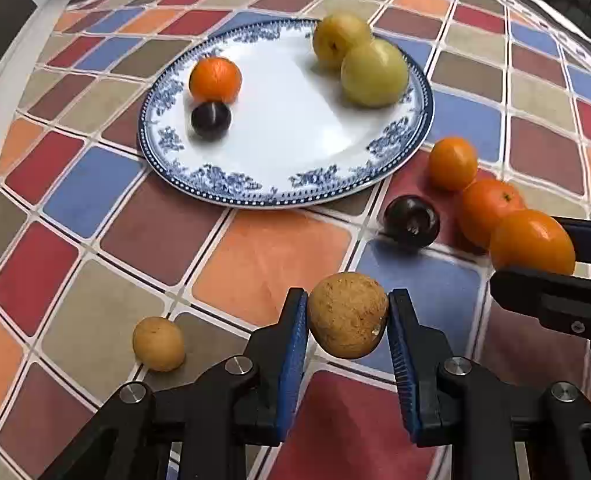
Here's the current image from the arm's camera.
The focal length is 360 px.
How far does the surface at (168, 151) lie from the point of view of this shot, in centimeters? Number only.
22.1
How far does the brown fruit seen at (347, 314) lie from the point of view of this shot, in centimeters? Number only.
10.8
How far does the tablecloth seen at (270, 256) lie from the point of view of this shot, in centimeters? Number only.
19.2
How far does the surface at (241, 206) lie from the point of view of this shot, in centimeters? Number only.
19.3
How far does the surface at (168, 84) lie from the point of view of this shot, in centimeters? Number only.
26.0
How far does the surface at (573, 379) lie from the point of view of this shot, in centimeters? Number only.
13.9
